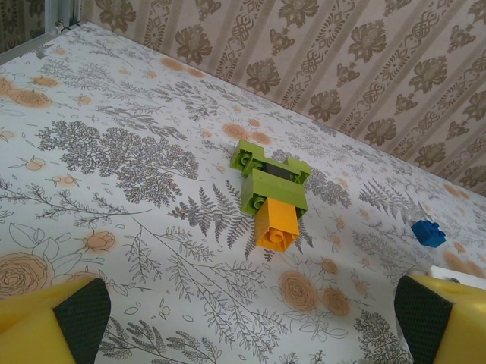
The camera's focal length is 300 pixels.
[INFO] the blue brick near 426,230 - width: 0.036 m
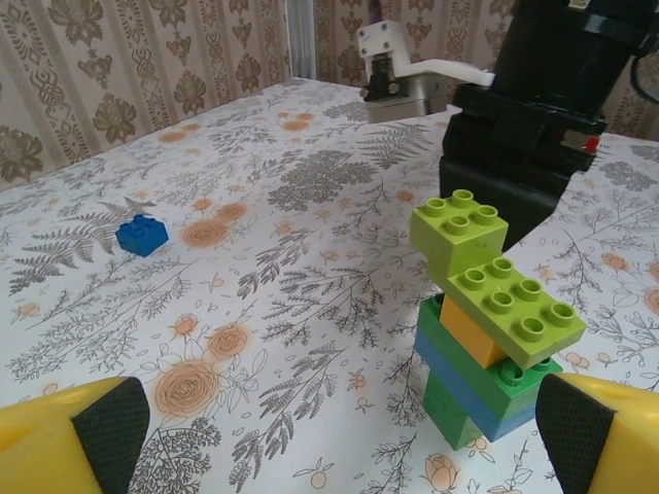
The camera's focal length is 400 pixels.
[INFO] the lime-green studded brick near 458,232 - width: 0.038 m
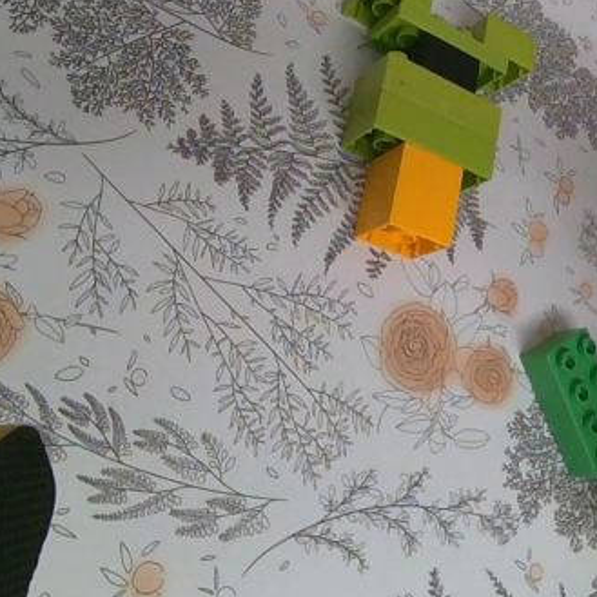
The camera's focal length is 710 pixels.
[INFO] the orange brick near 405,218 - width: 0.041 m
